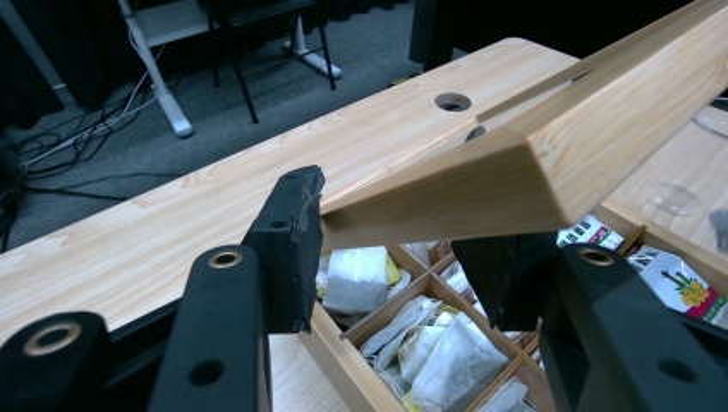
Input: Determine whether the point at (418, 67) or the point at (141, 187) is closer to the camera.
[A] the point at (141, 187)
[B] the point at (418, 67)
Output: [A] the point at (141, 187)
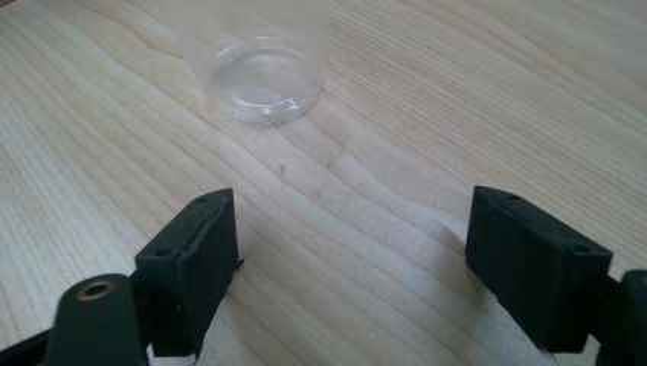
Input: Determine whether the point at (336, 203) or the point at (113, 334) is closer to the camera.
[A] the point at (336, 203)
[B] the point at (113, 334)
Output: [B] the point at (113, 334)
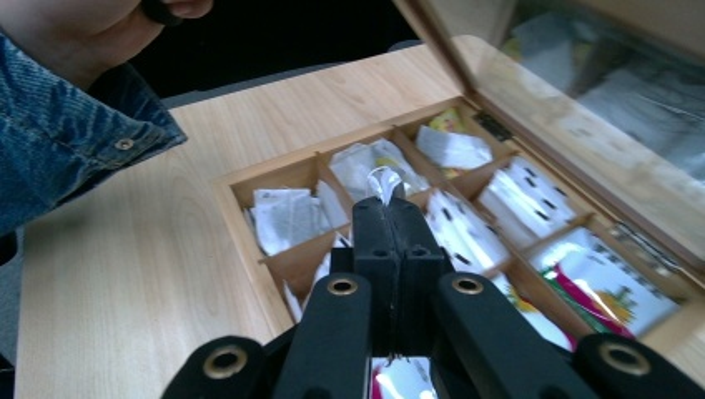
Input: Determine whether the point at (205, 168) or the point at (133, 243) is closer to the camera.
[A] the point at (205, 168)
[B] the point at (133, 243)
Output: [B] the point at (133, 243)
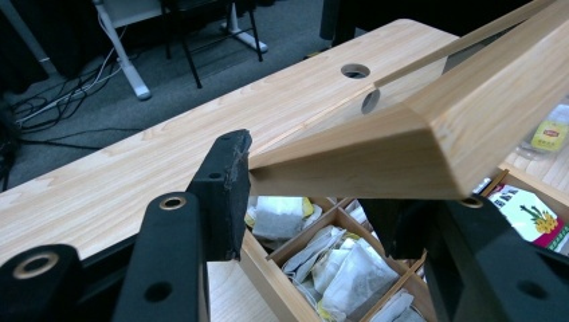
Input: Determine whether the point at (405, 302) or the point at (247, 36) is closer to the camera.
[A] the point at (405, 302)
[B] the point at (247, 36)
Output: [A] the point at (405, 302)
